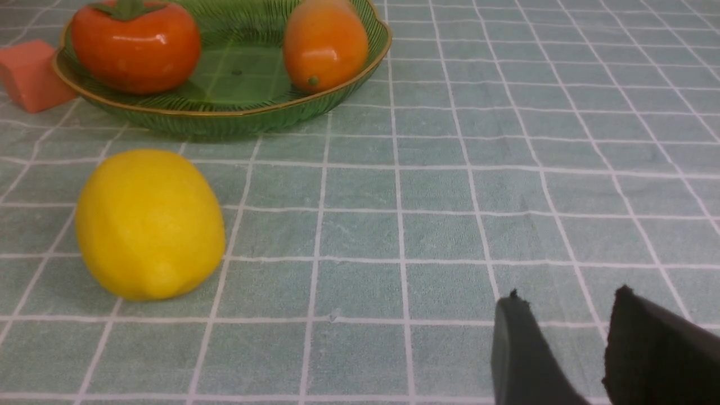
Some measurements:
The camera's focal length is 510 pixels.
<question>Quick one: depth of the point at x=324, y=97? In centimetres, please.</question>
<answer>34.9 cm</answer>
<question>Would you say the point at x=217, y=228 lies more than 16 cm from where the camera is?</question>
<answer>yes</answer>
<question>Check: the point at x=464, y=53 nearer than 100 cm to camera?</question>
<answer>yes</answer>
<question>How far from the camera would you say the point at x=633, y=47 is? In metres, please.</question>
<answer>0.490 m</answer>
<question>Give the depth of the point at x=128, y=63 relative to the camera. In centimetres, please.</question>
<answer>36.1 cm</answer>
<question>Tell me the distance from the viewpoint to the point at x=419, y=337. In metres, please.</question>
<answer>0.248 m</answer>
